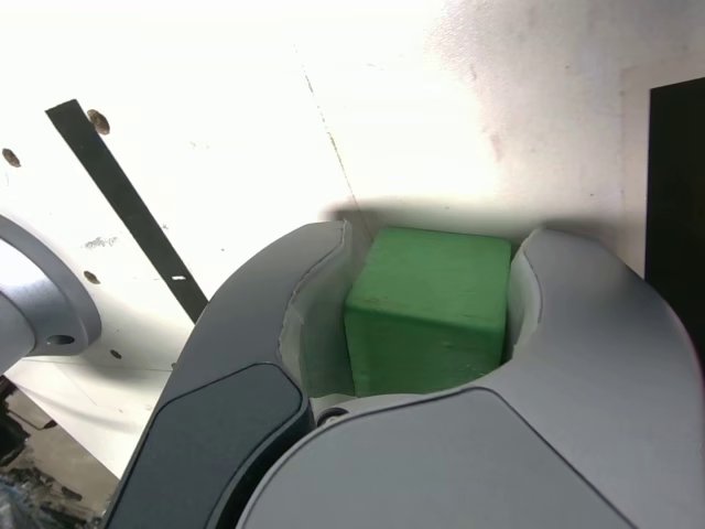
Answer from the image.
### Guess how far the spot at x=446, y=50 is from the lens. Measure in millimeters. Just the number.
103

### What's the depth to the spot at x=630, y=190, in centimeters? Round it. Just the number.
11

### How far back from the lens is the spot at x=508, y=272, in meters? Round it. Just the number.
0.11

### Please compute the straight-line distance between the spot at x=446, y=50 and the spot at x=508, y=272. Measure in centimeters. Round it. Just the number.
6

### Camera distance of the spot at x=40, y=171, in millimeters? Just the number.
186

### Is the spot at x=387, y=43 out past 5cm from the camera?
Yes

